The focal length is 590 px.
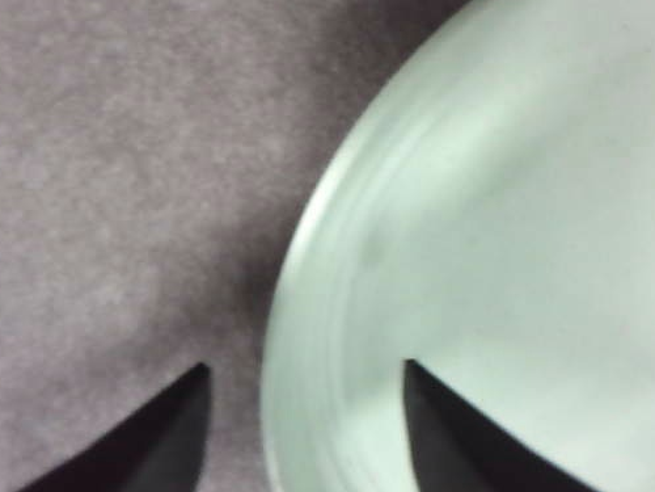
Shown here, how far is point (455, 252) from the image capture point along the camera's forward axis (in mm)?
147

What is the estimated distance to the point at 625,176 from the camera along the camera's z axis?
0.490 ft

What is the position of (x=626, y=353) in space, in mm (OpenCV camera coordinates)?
(83, 30, 170)

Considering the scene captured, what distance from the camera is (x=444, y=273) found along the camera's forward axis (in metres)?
0.148

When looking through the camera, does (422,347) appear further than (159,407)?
Yes

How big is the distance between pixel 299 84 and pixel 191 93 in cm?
2.3

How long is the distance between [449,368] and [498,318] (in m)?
0.018

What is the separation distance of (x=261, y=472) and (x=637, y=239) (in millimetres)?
116

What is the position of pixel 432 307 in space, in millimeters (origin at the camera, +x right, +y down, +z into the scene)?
(27, 16, 151)

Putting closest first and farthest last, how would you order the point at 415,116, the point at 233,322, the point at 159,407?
the point at 159,407, the point at 415,116, the point at 233,322

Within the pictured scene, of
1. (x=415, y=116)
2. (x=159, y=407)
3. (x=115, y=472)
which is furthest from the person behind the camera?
(x=415, y=116)

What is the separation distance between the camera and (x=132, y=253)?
13.3cm

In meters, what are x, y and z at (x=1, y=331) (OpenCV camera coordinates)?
(-0.074, 0.019, 0.133)

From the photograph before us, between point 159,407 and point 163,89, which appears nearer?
point 159,407

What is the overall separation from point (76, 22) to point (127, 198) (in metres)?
0.037

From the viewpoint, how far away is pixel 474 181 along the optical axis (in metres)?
0.141

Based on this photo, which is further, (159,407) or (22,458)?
(22,458)

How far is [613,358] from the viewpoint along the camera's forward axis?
16.9 cm

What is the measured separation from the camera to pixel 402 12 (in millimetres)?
128

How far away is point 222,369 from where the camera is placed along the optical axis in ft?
0.482

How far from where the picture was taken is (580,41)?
0.131m

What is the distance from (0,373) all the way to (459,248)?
0.112 m
